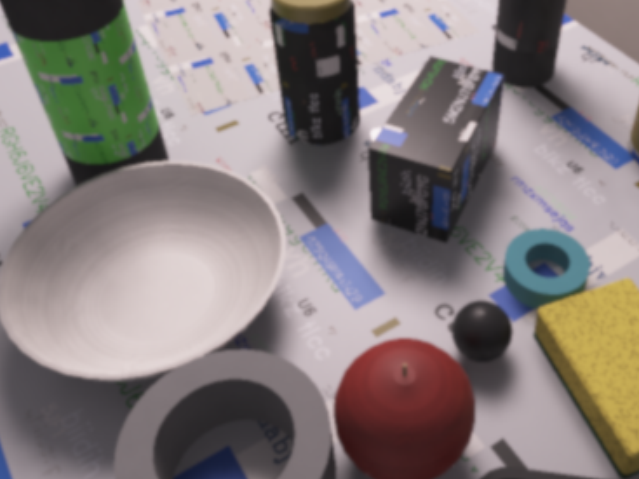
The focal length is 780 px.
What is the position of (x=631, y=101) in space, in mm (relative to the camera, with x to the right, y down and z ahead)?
(283, -125, 675)

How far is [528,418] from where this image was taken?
0.484 metres

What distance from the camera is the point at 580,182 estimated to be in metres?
0.614

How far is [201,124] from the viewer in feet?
2.277

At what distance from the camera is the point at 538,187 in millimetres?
613

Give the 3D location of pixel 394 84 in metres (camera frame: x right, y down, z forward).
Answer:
(0.069, -0.145, 0.714)

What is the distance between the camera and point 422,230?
1.917ft

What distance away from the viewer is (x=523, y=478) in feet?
1.468

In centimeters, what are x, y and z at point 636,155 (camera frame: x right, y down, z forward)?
(26.1, -6.9, 61.4)

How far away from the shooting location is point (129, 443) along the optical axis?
44.6 cm

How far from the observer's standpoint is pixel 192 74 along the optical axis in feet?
2.439

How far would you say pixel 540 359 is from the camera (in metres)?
0.510
